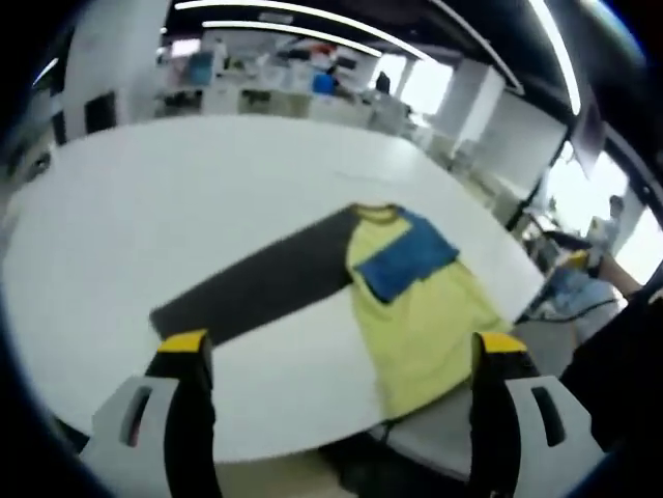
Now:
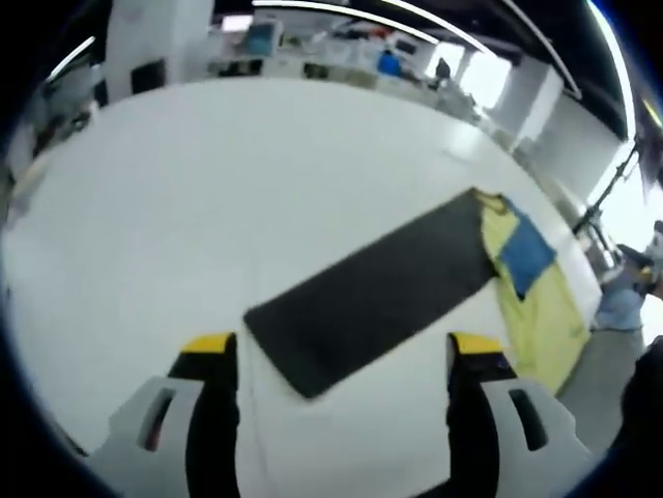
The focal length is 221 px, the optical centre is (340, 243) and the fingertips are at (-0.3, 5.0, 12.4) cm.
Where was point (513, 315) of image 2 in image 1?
[367, 318]
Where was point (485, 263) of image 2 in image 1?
[343, 272]
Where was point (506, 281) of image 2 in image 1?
[360, 288]
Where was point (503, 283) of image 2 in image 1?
[358, 290]
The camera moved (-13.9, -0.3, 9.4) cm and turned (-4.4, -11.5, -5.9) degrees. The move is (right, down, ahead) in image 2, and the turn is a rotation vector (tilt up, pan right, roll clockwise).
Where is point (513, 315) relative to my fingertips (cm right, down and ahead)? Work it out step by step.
Same point in image 1: (367, 318)
Lens distortion: too large to triangulate
Estimated depth ≈ 21.9 cm
Right of the camera ≈ 23.6 cm
Down from the camera ≈ 9.9 cm
Offset = (right, down, depth) - fingertips = (23.6, 9.9, 21.9) - (-0.3, 5.0, 12.4) = (23.9, 4.9, 9.5) cm
Between the fingers? no
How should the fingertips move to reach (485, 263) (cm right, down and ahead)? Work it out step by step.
Same point in image 1: (343, 272)
Lens distortion: too large to triangulate
Estimated depth ≈ 27.5 cm
Right of the camera ≈ 21.5 cm
Down from the camera ≈ 2.9 cm
Offset = (right, down, depth) - fingertips = (21.5, 2.9, 27.5) - (-0.3, 5.0, 12.4) = (21.8, -2.1, 15.1) cm
Between the fingers? no
